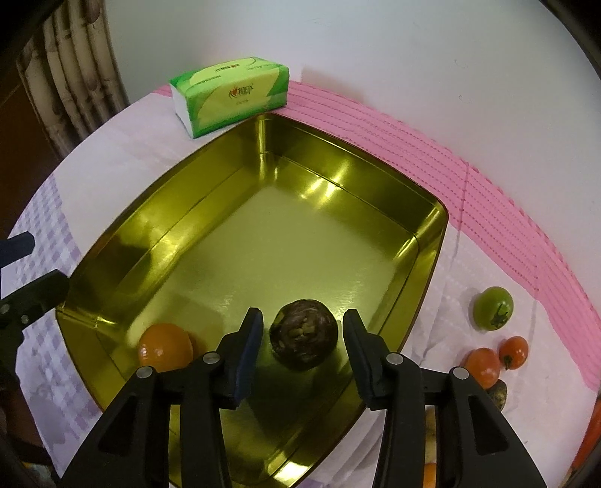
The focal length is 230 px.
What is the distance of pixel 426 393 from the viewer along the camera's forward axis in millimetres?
63

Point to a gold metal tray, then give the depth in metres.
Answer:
[432,222], 0.154 metres

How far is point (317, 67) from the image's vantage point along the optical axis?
282mm

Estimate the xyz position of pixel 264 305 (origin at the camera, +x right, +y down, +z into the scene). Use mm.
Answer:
(-25, 35, 152)

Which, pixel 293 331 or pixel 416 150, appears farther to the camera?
pixel 416 150

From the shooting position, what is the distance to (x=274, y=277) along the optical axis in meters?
0.161

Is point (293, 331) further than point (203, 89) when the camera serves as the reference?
No

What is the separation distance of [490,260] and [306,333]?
0.212m

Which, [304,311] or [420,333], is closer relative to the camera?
[304,311]

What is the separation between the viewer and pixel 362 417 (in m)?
0.120

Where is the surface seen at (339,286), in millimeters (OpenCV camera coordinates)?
(26, 23, 161)

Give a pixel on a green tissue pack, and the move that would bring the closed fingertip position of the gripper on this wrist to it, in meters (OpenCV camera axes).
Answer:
(229,94), offset (-0.083, -0.216, 0.077)

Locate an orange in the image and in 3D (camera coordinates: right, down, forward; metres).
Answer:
(165, 347), at (-0.075, 0.051, 0.103)

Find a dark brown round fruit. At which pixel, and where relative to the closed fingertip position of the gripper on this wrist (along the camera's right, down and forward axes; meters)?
[303, 334], offset (0.000, 0.006, -0.012)

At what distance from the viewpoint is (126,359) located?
121 millimetres

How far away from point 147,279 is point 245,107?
21.9 centimetres

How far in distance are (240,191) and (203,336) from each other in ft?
0.404

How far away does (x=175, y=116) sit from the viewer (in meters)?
0.254

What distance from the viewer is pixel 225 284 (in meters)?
0.156

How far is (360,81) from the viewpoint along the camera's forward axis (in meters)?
0.267

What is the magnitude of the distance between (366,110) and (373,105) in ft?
0.064

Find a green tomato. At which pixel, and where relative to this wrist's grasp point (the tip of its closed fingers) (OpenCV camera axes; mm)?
[493,308], offset (150, 7, 4)
